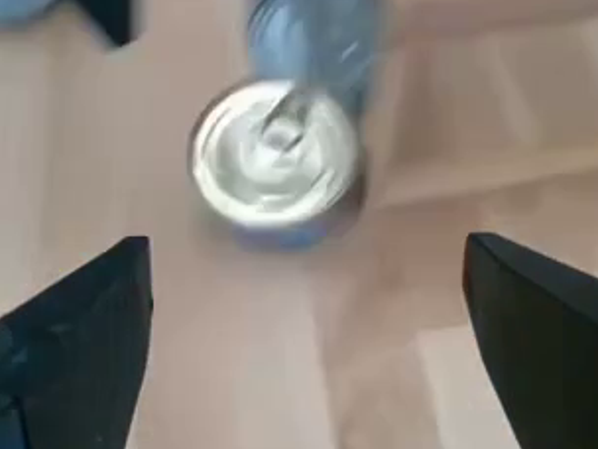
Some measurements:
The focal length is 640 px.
Operator: Quick one: is the pull-tab can under 4 centimeters wide?
Robot: no
